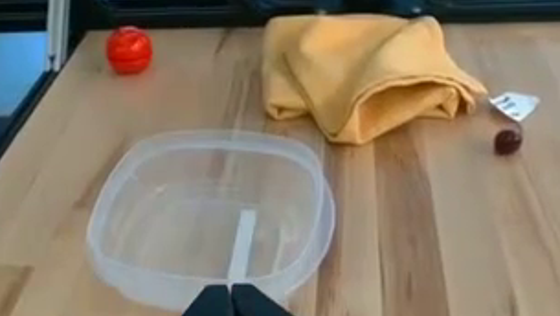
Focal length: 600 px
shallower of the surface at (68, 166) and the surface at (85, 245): surface at (85, 245)
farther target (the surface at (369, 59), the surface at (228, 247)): surface at (369, 59)
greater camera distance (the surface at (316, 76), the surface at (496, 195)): surface at (316, 76)
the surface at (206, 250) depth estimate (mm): 467
